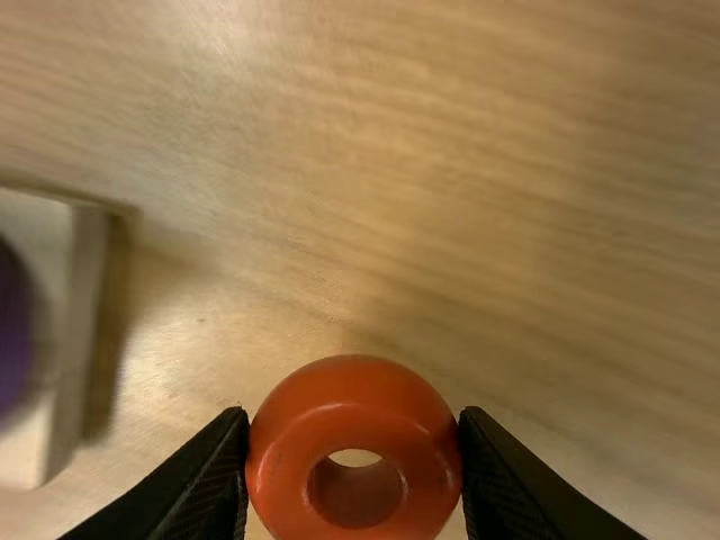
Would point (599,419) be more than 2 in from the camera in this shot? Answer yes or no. yes
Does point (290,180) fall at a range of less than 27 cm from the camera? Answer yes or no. yes
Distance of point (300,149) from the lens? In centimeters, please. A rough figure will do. approx. 13 cm
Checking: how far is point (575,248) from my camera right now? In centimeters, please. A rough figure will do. approx. 13 cm
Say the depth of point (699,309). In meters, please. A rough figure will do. approx. 0.13 m
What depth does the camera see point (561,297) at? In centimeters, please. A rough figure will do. approx. 13 cm
